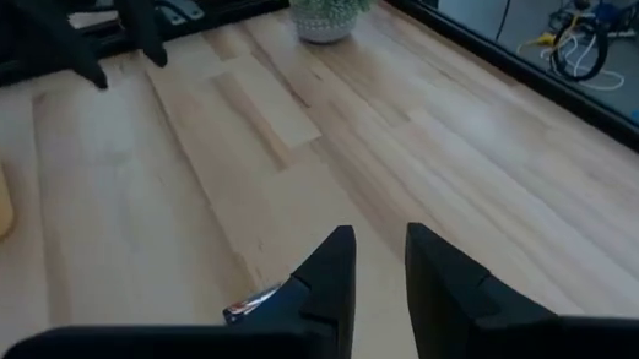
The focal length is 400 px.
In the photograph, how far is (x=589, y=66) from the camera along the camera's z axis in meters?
1.81

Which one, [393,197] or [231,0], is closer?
[393,197]

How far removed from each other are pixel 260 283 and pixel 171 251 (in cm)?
8.4

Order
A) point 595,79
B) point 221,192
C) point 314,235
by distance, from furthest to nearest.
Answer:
point 595,79, point 221,192, point 314,235

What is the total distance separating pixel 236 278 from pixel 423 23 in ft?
1.54

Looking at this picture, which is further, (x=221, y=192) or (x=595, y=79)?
(x=595, y=79)

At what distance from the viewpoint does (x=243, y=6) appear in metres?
0.62

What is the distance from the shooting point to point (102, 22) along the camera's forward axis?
0.59 metres

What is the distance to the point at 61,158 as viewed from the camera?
42.2 cm

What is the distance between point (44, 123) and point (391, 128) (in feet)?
1.30

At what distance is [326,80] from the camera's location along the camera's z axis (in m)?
0.50

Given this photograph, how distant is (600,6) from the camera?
2.18 m

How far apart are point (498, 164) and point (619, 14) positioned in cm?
245.6

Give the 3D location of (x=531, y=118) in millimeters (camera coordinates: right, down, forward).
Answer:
(233, -67, 429)

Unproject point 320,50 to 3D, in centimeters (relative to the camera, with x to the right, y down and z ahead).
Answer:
(0.2, -17.7, 54.9)

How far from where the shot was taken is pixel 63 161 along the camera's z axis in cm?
41.9

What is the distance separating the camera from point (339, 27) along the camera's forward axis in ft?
1.74
